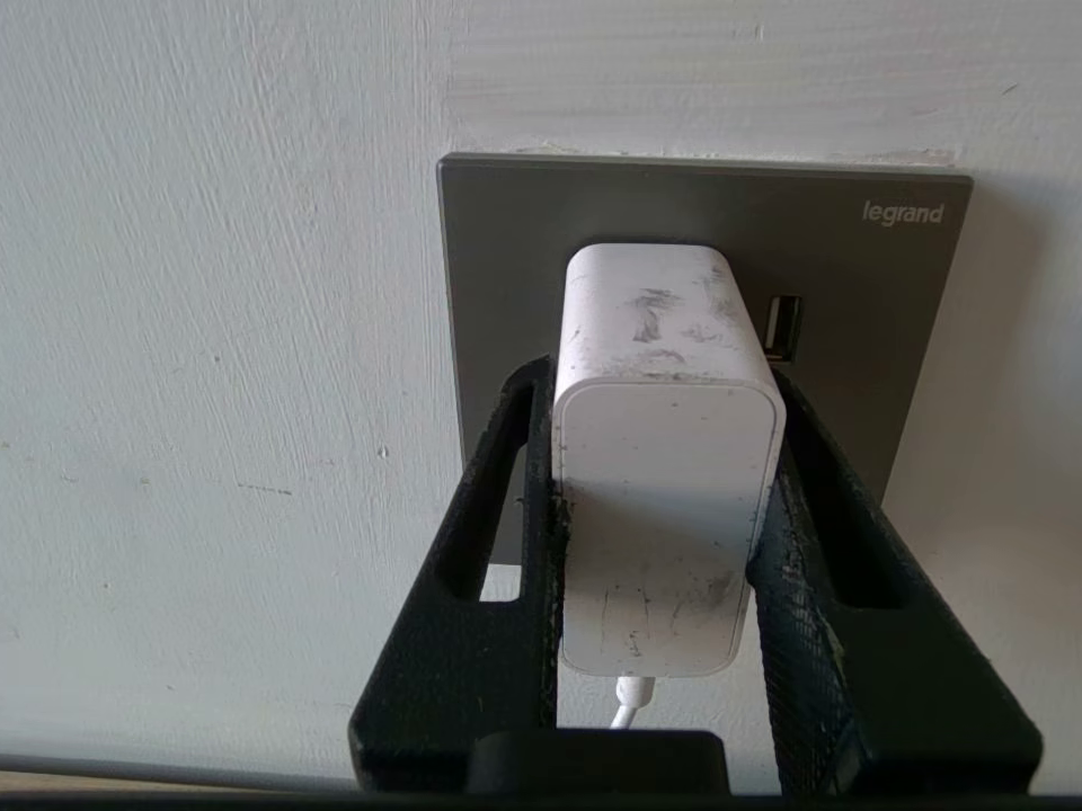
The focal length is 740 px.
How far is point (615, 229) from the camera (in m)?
0.13
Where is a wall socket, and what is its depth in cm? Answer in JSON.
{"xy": [539, 224], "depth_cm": 13.1}
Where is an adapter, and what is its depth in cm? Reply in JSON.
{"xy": [665, 451], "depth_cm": 9.7}
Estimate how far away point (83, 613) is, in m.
0.20
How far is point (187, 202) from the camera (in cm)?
14.2
